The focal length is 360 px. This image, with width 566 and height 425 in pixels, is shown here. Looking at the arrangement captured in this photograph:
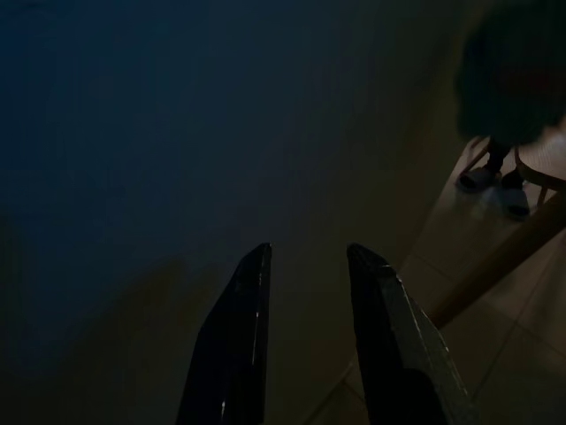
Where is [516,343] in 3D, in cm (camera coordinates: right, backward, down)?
(65.9, -99.0, 36.8)

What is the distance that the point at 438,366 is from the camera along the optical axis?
0.069m

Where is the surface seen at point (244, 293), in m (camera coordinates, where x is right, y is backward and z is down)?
(-0.009, -0.081, 0.018)

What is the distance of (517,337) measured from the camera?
39.47 inches

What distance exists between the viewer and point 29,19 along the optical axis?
70 mm

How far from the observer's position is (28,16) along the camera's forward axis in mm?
70

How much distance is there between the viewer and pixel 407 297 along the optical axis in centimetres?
8.1

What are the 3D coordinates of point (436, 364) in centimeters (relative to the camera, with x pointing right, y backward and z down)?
(3.0, -6.9, 3.0)

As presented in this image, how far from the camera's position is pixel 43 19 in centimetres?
7.2

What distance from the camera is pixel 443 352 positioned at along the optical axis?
7.2 cm

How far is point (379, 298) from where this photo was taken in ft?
0.246

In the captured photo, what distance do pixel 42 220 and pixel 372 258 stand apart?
0.277 feet

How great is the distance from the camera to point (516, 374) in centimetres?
92.2
